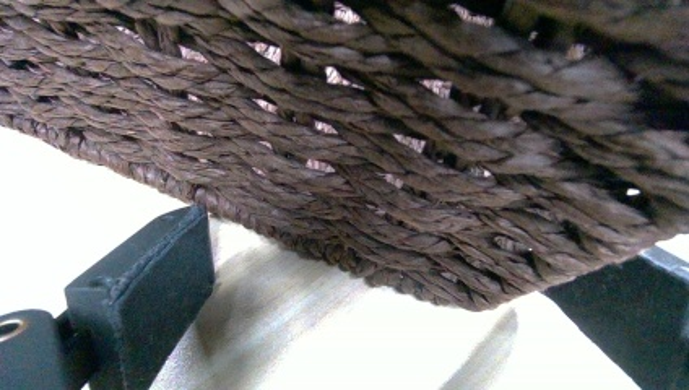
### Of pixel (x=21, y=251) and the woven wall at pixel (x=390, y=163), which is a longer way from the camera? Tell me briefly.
That would be pixel (x=21, y=251).

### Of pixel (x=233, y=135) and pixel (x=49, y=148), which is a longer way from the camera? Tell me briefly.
That would be pixel (x=49, y=148).

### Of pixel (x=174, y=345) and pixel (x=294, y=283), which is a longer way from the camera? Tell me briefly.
That would be pixel (x=294, y=283).

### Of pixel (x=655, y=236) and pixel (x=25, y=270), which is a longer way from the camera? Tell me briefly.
That would be pixel (x=25, y=270).

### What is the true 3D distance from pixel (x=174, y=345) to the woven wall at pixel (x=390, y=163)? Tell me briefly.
Roughly 0.057 metres in a straight line.

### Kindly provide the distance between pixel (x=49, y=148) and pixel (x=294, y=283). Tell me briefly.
The distance is about 0.092 metres.

